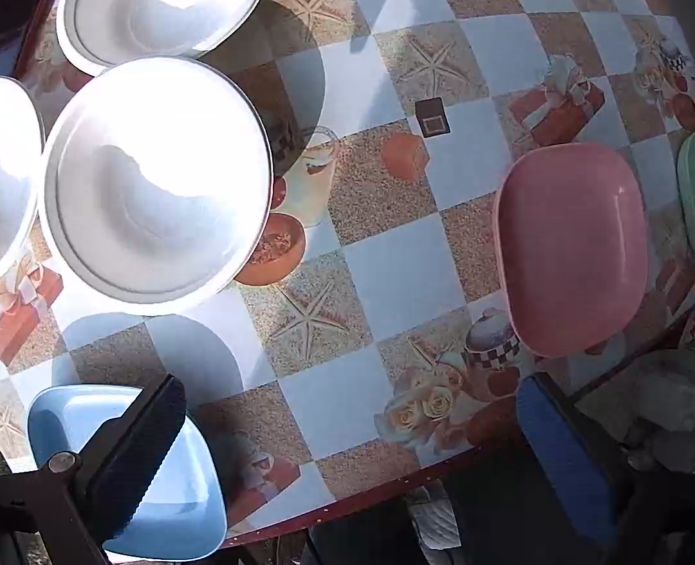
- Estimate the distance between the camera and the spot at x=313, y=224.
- Approx. 0.232 m.
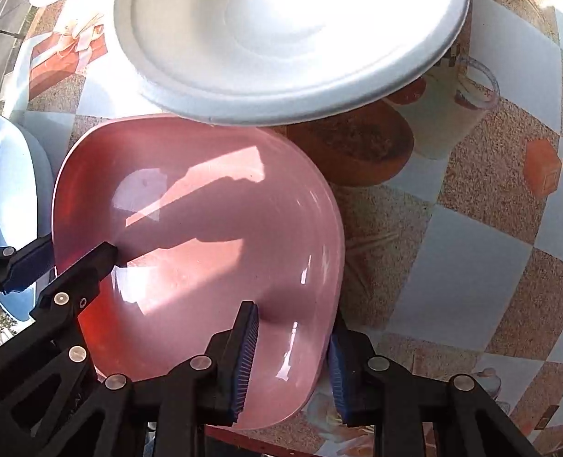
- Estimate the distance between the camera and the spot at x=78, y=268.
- Approx. 0.104 m.
